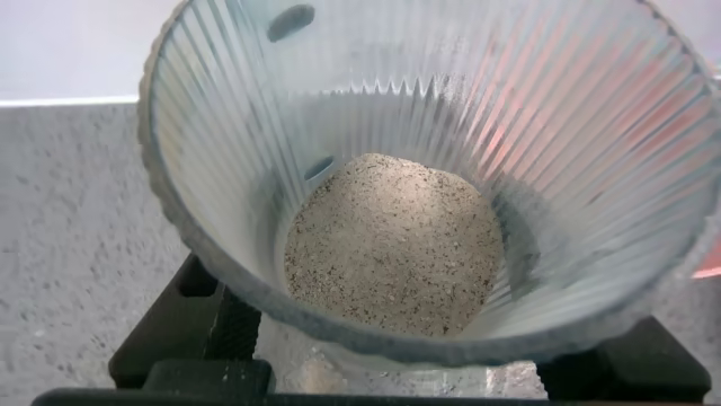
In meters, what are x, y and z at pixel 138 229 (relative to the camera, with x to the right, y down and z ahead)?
(-0.153, 0.020, 0.256)

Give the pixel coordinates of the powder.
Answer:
(392,246)

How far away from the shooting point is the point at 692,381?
65 mm

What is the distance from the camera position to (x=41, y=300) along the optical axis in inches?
9.18

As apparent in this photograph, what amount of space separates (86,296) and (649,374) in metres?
0.285

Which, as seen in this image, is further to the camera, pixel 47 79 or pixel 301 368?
pixel 47 79

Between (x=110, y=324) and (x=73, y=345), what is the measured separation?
0.023 metres

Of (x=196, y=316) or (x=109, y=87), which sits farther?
(x=109, y=87)

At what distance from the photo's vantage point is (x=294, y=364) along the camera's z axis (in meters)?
0.213

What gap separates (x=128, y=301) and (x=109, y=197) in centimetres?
8.5

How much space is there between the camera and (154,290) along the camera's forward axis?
236 millimetres

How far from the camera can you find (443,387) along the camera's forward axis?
0.207 metres

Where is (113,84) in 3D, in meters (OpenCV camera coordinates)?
(-0.198, -0.097, 0.296)

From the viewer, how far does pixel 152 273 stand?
241mm

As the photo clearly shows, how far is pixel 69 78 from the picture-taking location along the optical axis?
290 millimetres

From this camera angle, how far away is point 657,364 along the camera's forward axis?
0.224 feet

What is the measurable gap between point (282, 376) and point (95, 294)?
135mm

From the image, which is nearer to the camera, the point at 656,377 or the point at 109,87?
the point at 656,377

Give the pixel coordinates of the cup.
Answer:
(427,168)
